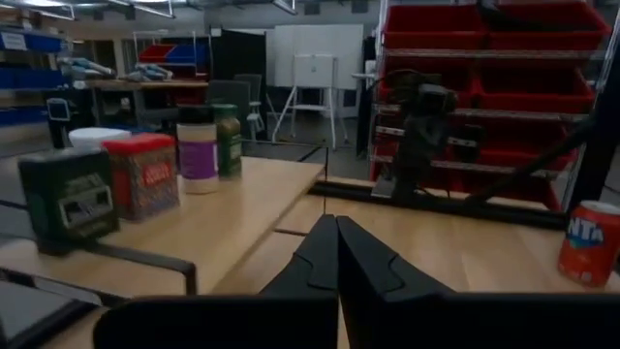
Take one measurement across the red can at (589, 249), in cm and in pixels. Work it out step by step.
Physical size ≈ 13.2 cm
Endpoints: (579, 282), (605, 203)
Size in pixels = √((605 - 579)² + (282 - 203)²) = 83 px
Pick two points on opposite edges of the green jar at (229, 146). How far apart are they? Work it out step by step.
Physical size ≈ 10.5 cm
Endpoints: (225, 104), (232, 175)
Size in pixels = √((232 - 225)² + (175 - 104)²) = 71 px
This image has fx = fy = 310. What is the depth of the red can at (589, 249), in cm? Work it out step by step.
Depth = focal length · physical size / size in pixels = 310 · 13.2 / 83 = 49.3 cm
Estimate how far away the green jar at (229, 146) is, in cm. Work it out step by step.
Depth = focal length · physical size / size in pixels = 310 · 10.5 / 71 = 45.8 cm
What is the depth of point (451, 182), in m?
2.106
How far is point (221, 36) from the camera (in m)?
4.064
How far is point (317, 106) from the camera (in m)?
5.153
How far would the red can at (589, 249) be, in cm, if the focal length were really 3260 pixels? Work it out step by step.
Depth = focal length · physical size / size in pixels = 3260 · 13.2 / 83 = 518.5 cm
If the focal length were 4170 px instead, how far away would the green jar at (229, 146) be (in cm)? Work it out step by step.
Depth = focal length · physical size / size in pixels = 4170 · 10.5 / 71 = 616.7 cm
